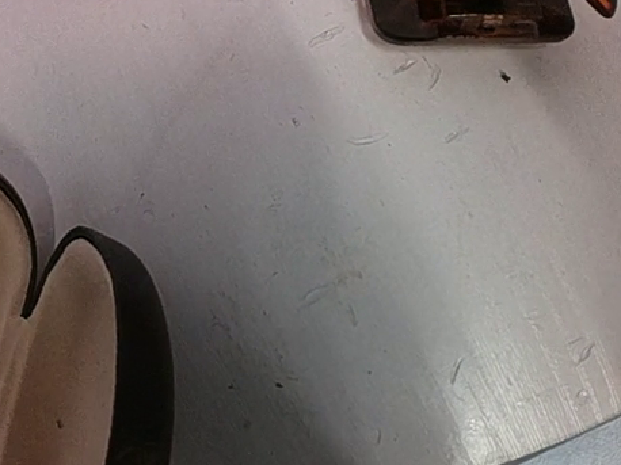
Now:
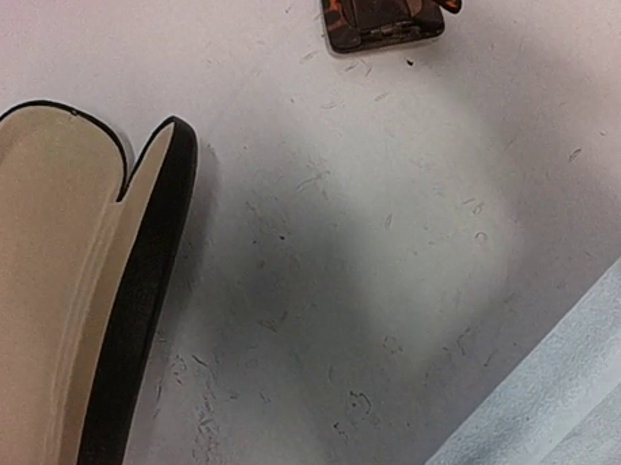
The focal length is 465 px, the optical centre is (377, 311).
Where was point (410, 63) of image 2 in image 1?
[505, 77]
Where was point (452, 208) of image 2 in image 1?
[550, 350]
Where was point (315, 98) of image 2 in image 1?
[337, 121]
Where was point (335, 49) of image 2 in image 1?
[381, 33]
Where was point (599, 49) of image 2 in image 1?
out of view
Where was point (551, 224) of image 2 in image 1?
out of view
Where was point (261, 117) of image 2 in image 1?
[235, 147]
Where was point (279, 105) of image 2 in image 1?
[271, 126]
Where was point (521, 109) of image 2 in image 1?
out of view
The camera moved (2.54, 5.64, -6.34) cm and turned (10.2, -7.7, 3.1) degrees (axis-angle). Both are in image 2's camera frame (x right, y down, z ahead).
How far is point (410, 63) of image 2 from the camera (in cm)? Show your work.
Same point in image 1: (505, 77)
Lens distortion: too large to triangulate
Estimated depth ≈ 15.6 cm
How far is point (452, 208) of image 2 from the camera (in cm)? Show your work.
Same point in image 1: (550, 350)
Lens distortion: too large to triangulate
Estimated depth ≈ 15.0 cm
